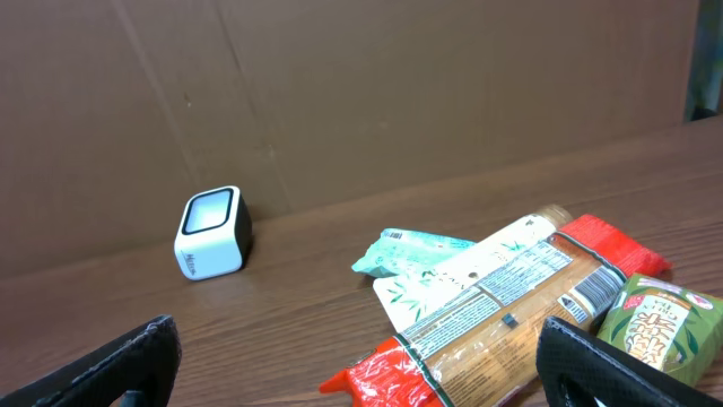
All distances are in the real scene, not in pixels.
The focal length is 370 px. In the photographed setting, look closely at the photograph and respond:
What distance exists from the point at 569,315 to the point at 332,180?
0.43 m

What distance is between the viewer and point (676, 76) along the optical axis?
0.55 m

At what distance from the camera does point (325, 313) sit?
1.274ft

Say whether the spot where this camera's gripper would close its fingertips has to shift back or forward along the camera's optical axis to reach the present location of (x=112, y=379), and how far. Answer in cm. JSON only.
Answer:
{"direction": "back", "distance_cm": 2.5}

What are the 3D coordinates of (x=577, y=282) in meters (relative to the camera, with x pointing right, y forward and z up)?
(0.171, 0.284, -0.063)

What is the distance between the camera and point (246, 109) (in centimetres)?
58.3

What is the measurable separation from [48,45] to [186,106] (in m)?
0.21

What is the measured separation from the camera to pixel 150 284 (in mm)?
545

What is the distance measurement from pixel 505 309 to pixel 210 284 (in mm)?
388

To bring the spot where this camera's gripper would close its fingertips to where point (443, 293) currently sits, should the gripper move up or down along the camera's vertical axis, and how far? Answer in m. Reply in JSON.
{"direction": "down", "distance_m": 0.044}

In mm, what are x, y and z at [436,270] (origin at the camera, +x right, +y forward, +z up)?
(74, 347, -65)

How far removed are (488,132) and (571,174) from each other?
139 millimetres

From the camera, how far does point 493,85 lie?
1.845 ft

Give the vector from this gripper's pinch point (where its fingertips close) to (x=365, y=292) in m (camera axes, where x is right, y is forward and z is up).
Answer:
(0.008, 0.310, -0.065)

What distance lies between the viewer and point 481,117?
22.94 inches

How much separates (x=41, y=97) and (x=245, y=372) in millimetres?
567

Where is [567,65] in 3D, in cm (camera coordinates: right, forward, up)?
(31.6, 54.9, 20.6)

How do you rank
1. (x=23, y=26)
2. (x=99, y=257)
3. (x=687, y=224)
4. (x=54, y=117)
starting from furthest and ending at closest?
1. (x=99, y=257)
2. (x=54, y=117)
3. (x=23, y=26)
4. (x=687, y=224)

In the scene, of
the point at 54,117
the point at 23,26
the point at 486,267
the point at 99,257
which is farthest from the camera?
the point at 99,257

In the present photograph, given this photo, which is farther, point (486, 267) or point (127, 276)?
point (127, 276)

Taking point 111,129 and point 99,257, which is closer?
point 111,129

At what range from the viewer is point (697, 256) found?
1.080 ft

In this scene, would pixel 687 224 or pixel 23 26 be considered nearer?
pixel 687 224

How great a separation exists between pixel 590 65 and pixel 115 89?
28.87 inches

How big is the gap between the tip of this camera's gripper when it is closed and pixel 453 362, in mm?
181

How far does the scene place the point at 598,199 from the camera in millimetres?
448

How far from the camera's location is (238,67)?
1.825 ft
